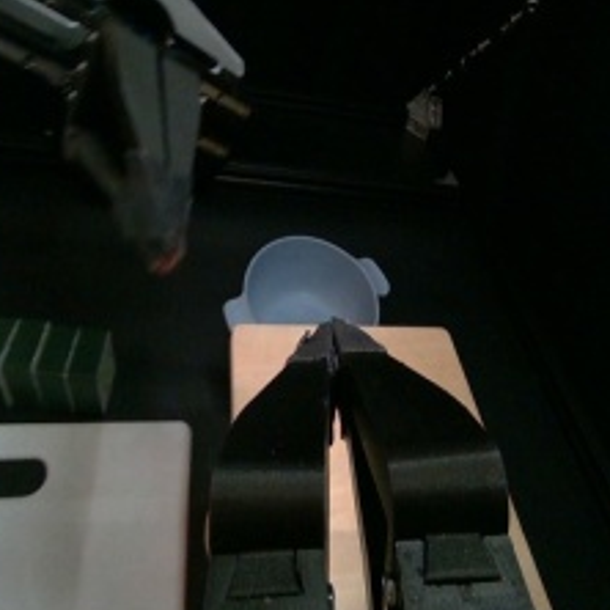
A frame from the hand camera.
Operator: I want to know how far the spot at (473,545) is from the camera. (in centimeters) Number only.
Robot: 7.2
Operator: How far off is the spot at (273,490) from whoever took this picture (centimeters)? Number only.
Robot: 7.3
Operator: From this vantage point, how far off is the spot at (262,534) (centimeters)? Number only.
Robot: 7.2
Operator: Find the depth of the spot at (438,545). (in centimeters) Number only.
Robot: 7.2
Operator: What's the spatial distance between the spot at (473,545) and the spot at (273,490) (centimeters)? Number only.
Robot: 3.4
